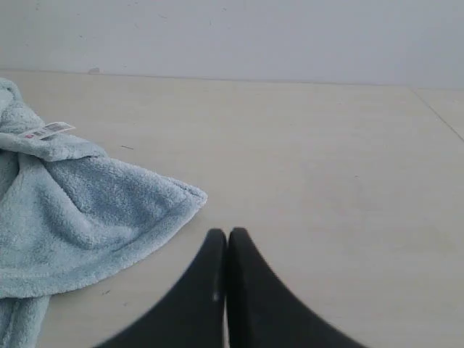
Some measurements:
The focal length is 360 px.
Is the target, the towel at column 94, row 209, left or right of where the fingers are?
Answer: Left.
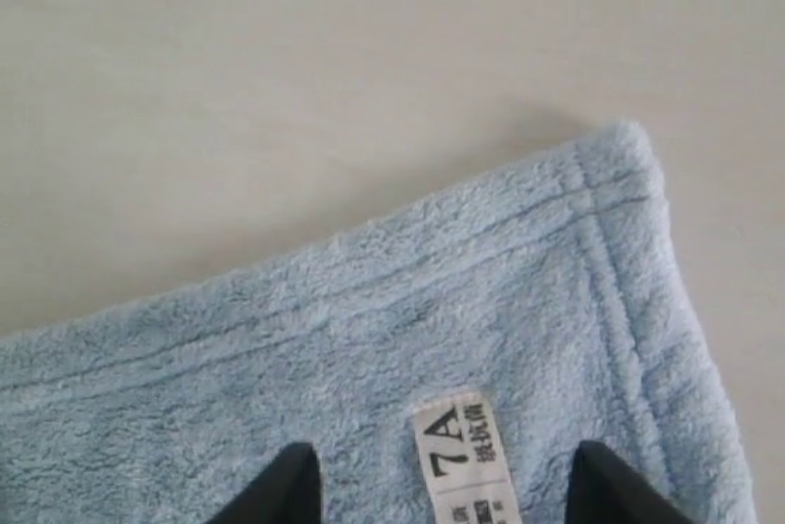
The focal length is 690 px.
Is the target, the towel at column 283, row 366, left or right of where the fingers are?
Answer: Left.
